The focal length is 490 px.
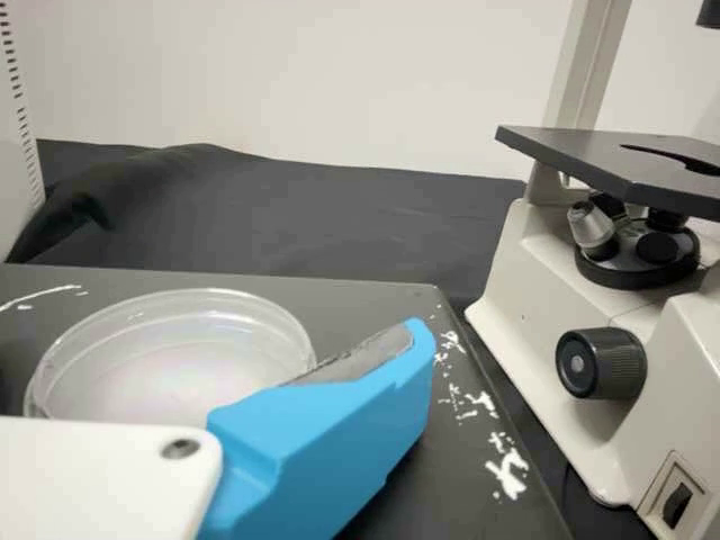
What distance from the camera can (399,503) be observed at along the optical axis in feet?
0.471

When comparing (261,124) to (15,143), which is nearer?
(15,143)

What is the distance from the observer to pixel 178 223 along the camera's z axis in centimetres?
67.0

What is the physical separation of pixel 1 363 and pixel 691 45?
1.230 metres

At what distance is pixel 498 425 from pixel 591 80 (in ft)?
1.200

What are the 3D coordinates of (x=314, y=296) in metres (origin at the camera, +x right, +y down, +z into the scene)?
(-0.023, 0.014, 0.244)

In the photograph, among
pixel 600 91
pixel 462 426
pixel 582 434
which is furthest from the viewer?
pixel 600 91

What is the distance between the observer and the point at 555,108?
44.2 centimetres

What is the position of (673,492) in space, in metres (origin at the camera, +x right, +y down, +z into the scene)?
(0.168, 0.120, 0.267)

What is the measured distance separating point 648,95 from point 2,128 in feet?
3.666

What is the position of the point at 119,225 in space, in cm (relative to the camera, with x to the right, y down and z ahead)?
(-30.3, -5.4, 62.1)

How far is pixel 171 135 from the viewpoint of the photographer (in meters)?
1.094

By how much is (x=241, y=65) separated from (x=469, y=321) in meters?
0.814

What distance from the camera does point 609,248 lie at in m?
0.336

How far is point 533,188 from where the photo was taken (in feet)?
1.364

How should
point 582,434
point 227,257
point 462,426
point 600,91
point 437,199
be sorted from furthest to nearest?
point 437,199 > point 227,257 > point 600,91 > point 582,434 > point 462,426

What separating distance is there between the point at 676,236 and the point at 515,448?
0.241 m

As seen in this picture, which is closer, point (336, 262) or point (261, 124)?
point (336, 262)

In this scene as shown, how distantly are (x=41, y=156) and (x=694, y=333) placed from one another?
3.588 feet

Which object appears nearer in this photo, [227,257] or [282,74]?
[227,257]

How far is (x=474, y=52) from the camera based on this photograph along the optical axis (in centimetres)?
101.6

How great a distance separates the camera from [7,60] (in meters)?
0.474

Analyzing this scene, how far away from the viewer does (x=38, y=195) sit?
0.564 m
